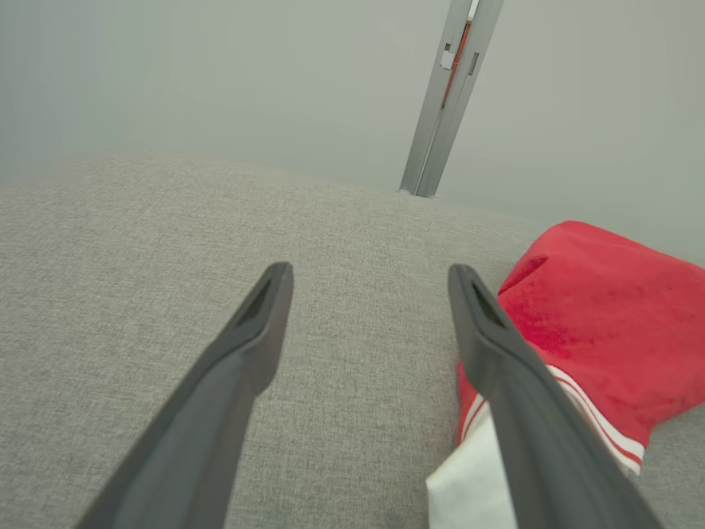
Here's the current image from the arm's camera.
What distance separates pixel [127, 344] from the camera? No need to be exact.
approximately 207 millimeters

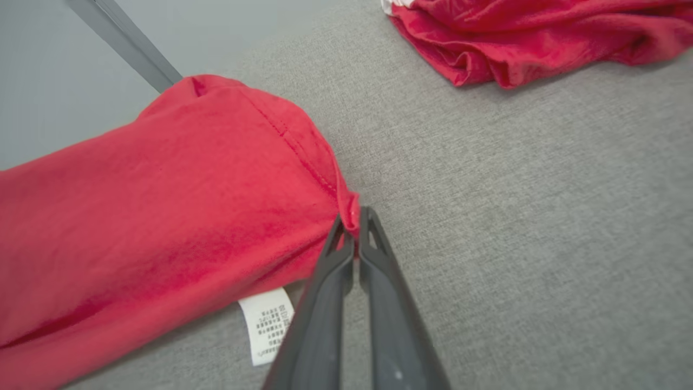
What distance separates pixel [196, 357] from the camera? No need to be exact.
approximately 126 millimeters

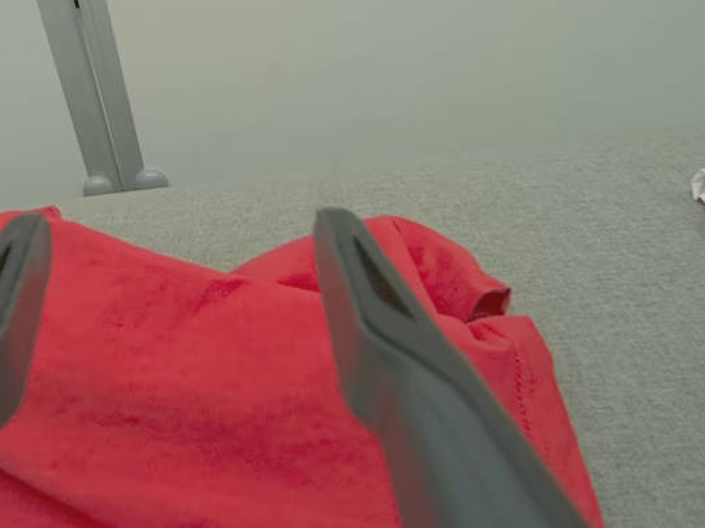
What distance separates pixel [4, 309] from the camera? No need to be exact.
approximately 79 millimeters

